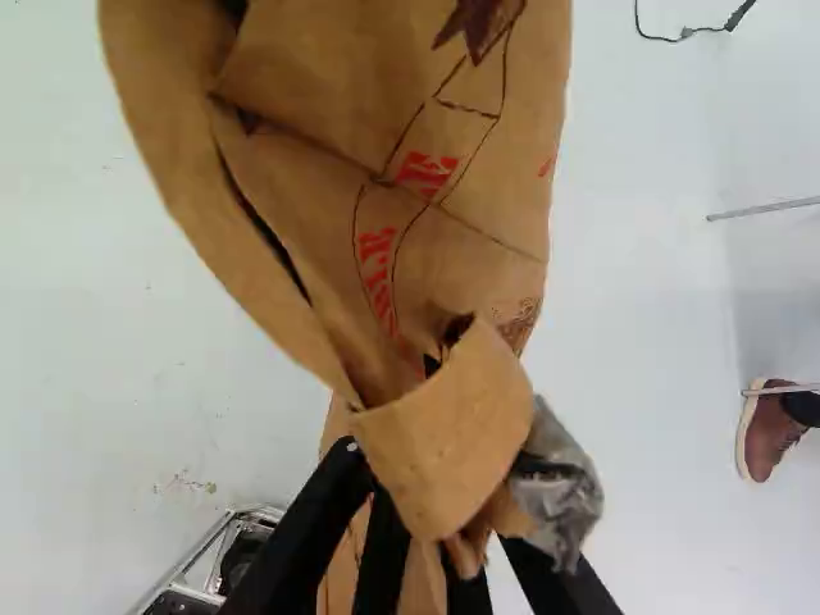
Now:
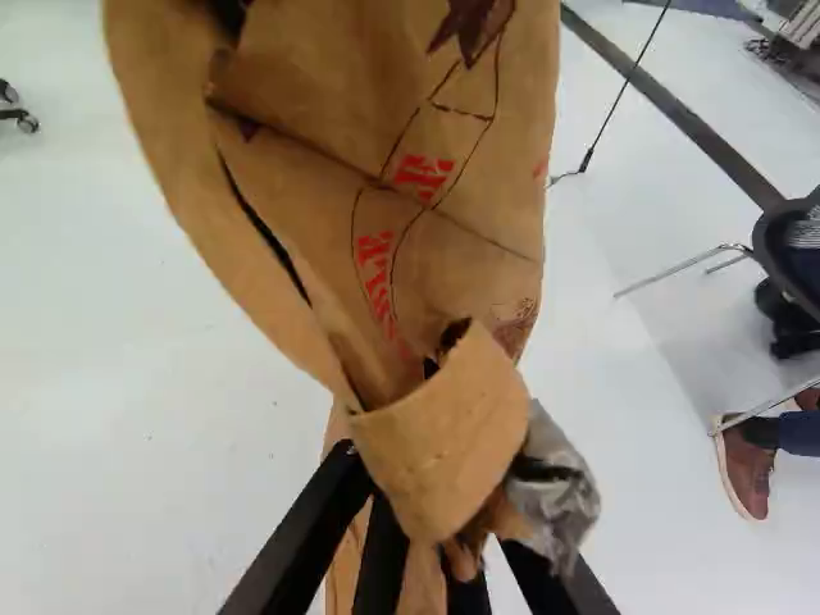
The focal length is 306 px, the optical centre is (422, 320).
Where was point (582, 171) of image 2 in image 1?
[728, 28]
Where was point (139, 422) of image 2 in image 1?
[134, 272]
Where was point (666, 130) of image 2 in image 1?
out of view
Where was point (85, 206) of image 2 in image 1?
out of view
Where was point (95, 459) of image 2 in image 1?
[91, 305]
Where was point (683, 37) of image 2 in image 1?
out of view
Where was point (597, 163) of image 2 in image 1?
[745, 23]
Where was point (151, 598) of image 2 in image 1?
[160, 444]
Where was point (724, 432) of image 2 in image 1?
[762, 396]
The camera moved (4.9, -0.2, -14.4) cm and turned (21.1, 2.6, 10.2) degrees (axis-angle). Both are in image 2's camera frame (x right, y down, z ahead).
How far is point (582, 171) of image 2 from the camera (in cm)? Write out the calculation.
In image 1: (728, 28)
Lens distortion: too large to triangulate
Estimated depth ≈ 155.3 cm
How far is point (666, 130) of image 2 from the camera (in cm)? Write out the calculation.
In image 1: out of view, so can't triangulate
Estimated depth ≈ 187.1 cm
